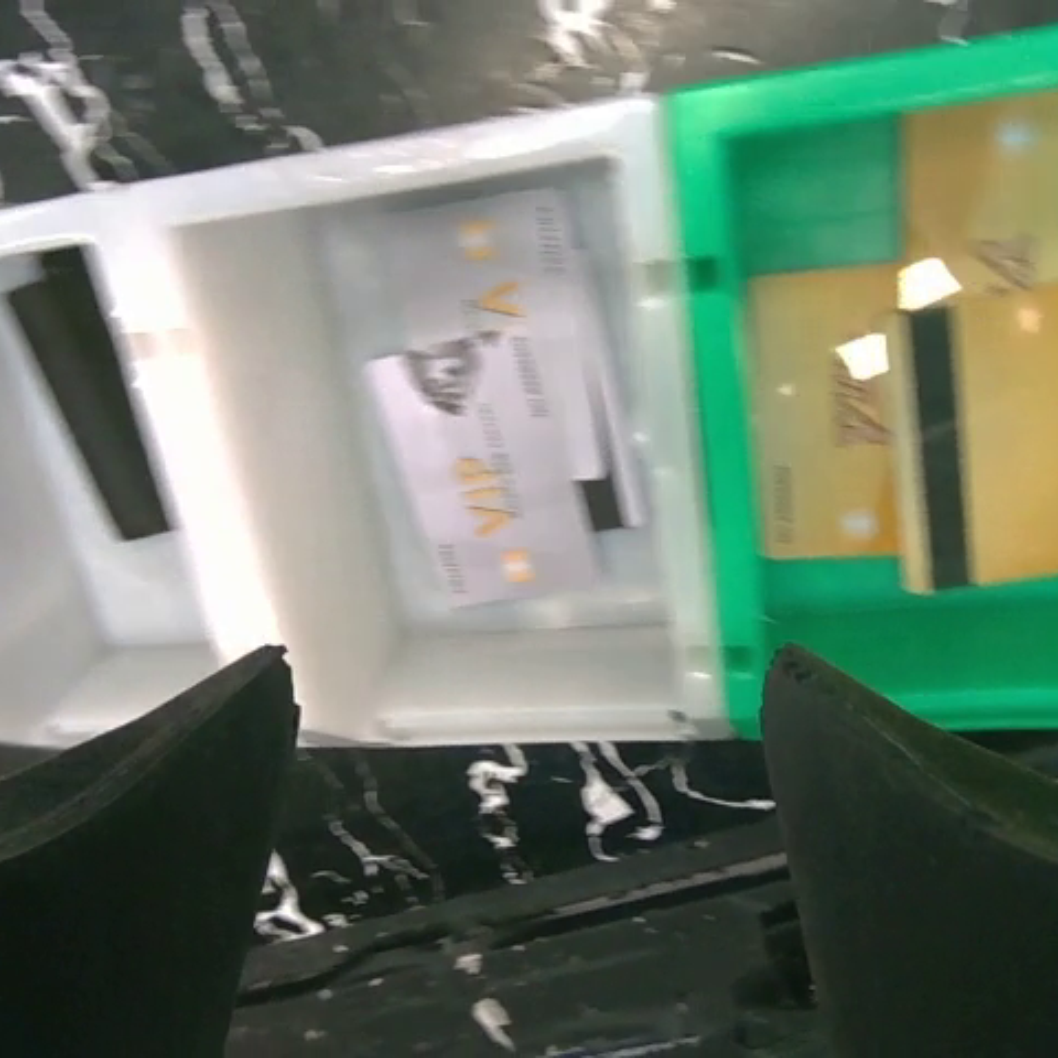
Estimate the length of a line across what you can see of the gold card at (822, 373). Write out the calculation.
Real size: about 8.4 cm
Edge pixels: (822, 270), (822, 556)
Size in pixels = 556 - 270 = 286 px
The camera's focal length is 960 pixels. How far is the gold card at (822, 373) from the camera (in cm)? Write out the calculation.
Depth = focal length * real size / size in pixels = 960 * 8.4 / 286 = 28.2 cm
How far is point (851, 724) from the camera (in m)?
0.11
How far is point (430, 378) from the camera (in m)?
0.29
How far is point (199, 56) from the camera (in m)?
0.27
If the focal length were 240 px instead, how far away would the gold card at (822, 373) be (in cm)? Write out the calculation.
Depth = focal length * real size / size in pixels = 240 * 8.4 / 286 = 7.0 cm
